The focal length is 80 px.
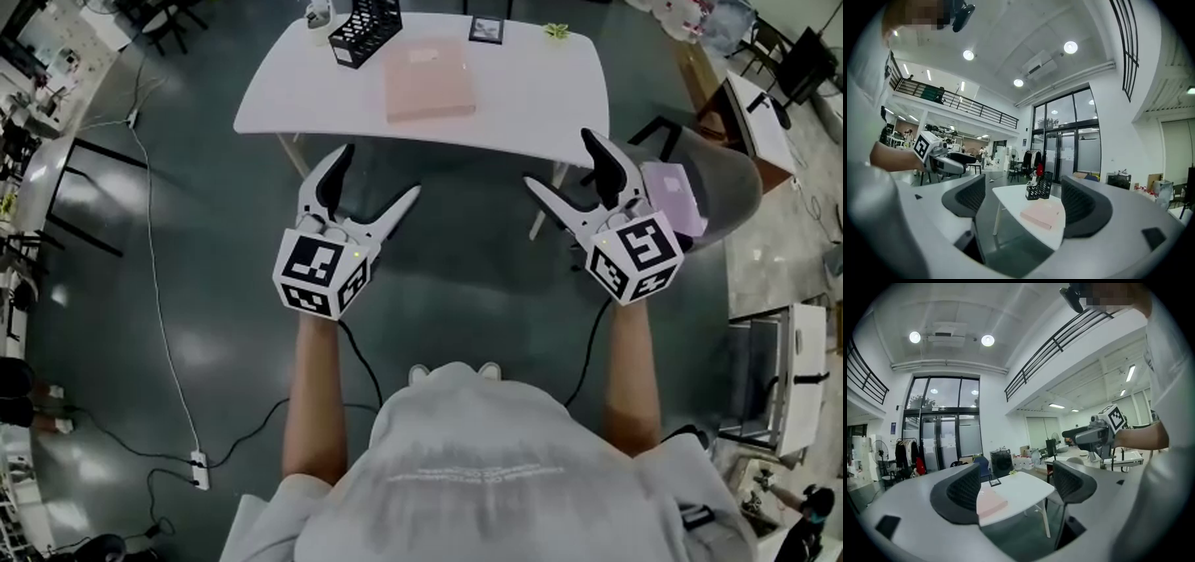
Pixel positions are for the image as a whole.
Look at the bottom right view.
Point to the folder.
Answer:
[991,501]

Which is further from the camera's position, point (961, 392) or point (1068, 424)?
point (1068, 424)

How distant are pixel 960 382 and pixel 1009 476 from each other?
178.55 inches

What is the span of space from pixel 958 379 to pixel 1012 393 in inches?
112.87

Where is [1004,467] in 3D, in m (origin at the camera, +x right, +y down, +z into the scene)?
(-0.454, 1.453, 2.454)

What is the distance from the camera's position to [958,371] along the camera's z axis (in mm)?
3026

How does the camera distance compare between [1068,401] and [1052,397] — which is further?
[1068,401]

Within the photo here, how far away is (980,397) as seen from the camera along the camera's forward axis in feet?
11.38

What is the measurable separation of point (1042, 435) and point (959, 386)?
210.18 inches

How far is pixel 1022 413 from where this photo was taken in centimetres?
451.9

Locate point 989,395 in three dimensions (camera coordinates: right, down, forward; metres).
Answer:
(-1.397, -1.295, 3.707)

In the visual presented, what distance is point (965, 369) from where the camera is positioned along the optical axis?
322.5 cm

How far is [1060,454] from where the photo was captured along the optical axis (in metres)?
4.42

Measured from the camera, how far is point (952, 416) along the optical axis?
2908 mm

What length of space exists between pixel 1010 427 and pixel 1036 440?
190.1 cm

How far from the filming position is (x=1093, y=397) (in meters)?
3.46

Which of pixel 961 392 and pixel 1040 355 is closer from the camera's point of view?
pixel 1040 355

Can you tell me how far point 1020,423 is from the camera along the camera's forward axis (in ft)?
14.02
